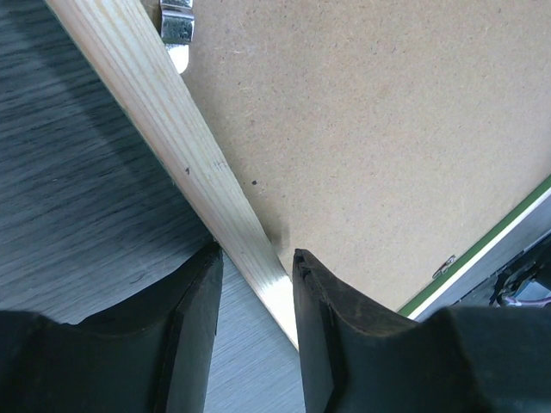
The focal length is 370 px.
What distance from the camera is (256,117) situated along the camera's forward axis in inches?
4.88

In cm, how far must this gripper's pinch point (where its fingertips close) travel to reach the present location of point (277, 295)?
3.7

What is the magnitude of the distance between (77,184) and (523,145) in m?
0.284

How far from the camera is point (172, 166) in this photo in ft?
0.358

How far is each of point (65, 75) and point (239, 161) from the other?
0.060m

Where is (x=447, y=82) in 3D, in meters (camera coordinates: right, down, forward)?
(0.079, -0.057, 0.174)

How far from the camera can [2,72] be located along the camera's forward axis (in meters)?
0.080

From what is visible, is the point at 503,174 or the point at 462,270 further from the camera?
the point at 462,270

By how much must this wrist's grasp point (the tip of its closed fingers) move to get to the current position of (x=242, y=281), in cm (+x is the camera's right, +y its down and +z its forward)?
(-0.6, 1.6, 2.3)

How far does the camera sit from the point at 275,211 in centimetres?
15.5

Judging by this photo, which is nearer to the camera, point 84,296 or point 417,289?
point 84,296

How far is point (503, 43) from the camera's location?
0.598ft

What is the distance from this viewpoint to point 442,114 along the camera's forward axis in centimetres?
18.6

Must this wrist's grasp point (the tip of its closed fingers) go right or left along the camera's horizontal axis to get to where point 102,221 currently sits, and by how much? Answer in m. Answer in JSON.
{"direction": "left", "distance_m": 0.044}

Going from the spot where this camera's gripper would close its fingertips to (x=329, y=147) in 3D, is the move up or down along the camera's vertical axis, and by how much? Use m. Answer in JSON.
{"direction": "up", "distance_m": 0.043}

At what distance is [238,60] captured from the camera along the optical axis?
0.109 m

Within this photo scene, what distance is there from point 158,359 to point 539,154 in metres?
0.327

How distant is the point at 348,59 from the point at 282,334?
15.9cm

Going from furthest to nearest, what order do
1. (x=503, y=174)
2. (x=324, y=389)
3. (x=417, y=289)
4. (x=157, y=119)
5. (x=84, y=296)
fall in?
(x=417, y=289) → (x=503, y=174) → (x=84, y=296) → (x=157, y=119) → (x=324, y=389)

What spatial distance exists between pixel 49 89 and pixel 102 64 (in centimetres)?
1.4

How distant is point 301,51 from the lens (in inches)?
4.70

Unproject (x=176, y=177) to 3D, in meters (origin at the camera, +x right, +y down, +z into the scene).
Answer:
(-0.030, -0.009, 0.112)

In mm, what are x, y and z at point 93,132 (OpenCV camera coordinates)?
(-49, -20, 98)

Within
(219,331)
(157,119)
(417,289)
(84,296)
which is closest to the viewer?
(157,119)

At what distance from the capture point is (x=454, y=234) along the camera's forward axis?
284mm

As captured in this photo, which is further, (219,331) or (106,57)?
(219,331)

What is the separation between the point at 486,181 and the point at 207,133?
0.227 metres
